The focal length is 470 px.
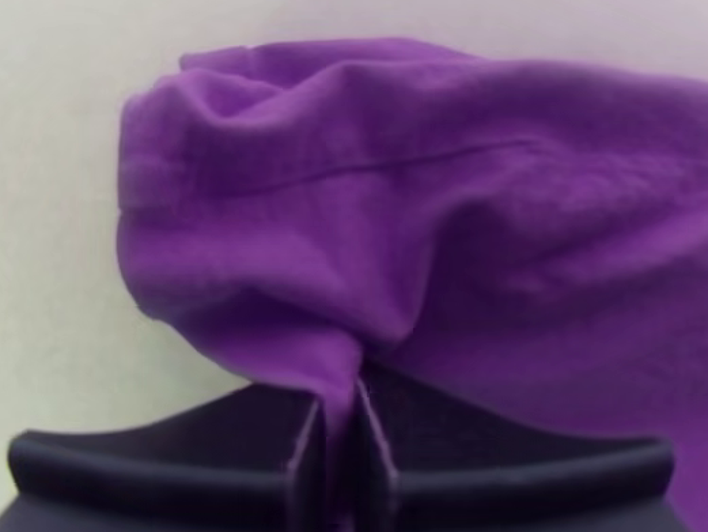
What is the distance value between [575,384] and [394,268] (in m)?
0.066

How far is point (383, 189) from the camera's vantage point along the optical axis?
0.391ft

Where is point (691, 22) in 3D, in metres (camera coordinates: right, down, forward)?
(0.147, -0.102, 0.143)

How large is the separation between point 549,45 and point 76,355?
181 millimetres

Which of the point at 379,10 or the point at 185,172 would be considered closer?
the point at 185,172

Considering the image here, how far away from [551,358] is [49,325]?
0.490 feet

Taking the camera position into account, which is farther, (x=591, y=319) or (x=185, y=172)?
(x=591, y=319)

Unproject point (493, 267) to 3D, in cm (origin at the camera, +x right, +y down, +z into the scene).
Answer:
(3.7, 0.1, 12.2)

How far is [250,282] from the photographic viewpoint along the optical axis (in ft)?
0.327

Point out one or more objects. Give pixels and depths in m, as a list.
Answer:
- cloth (589, 240): 0.122 m

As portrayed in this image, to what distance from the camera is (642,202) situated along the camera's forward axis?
0.123m

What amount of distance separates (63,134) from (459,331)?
0.136m

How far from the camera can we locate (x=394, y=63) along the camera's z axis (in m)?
0.116

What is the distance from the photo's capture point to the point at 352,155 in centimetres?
11.7

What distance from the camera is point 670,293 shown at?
12.4 cm

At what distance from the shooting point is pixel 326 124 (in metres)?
0.112

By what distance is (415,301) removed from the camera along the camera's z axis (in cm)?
11.9
